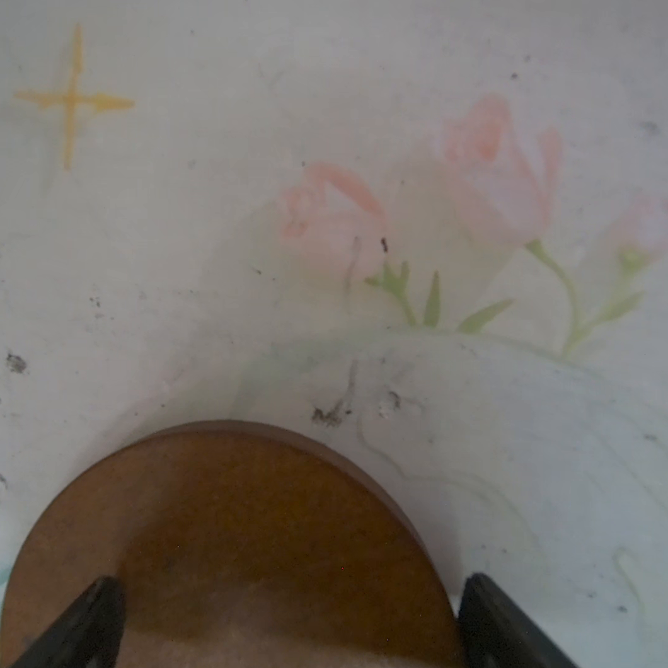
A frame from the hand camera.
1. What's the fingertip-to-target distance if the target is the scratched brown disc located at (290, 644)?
0.7 cm
